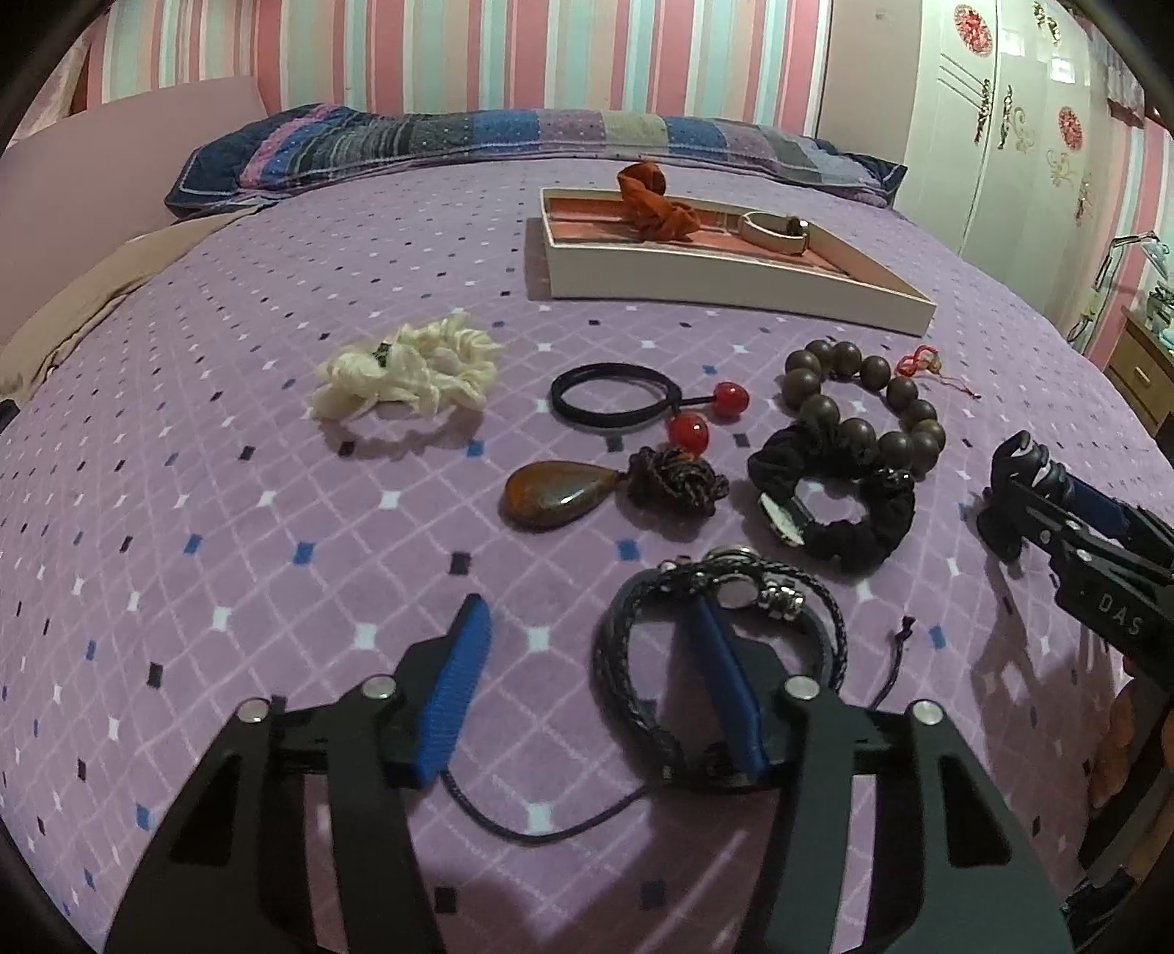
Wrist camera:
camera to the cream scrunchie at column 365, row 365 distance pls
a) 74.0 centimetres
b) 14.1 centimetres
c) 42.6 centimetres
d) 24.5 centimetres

b) 14.1 centimetres

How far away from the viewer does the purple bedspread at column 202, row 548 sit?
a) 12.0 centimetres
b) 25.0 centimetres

a) 12.0 centimetres

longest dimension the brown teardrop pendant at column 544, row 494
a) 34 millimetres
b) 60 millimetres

a) 34 millimetres

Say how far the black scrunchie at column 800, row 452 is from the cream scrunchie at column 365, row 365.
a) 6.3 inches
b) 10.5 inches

a) 6.3 inches

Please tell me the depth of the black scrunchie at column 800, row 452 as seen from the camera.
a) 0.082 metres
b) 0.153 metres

b) 0.153 metres

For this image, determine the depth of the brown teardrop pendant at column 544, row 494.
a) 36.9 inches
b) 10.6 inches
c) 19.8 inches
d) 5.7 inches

d) 5.7 inches

